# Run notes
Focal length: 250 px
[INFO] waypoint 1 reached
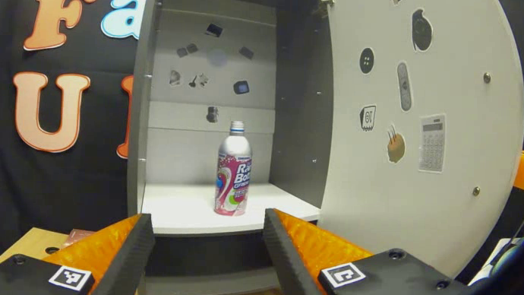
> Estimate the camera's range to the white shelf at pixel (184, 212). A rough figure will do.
0.44 m.
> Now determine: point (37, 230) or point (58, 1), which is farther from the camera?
Point (37, 230).
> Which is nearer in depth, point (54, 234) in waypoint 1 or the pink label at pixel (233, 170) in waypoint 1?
The pink label at pixel (233, 170) in waypoint 1.
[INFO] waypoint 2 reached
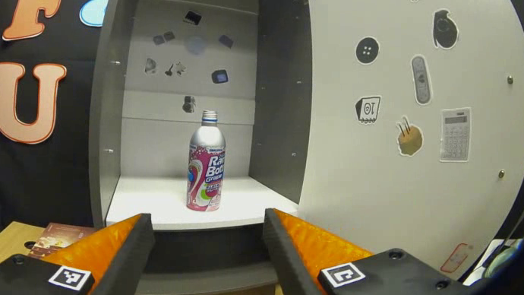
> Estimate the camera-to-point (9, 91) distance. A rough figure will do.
0.43 m.
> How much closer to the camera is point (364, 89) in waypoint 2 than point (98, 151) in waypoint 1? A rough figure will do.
0.32 m.
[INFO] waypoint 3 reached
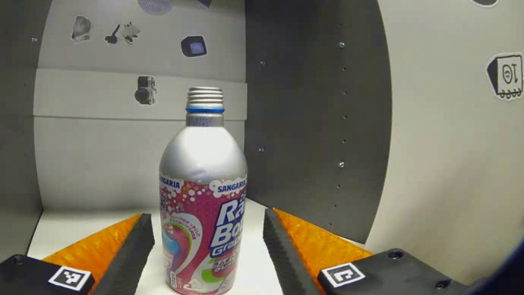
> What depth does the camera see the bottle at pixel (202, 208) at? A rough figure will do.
0.15 m.
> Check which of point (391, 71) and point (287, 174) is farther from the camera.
Point (287, 174).
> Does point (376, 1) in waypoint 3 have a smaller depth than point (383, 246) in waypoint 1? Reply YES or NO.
YES.
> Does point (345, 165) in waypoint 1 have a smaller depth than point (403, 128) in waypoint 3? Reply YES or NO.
NO.
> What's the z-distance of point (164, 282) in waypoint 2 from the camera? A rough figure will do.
0.40 m.
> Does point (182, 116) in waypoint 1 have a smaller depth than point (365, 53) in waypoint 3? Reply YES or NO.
NO.
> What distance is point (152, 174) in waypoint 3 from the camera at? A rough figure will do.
0.33 m.
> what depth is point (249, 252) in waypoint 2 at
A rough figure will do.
0.56 m.
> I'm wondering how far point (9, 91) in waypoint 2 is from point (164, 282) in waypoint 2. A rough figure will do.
0.79 m.
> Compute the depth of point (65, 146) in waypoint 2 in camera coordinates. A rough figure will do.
0.57 m.
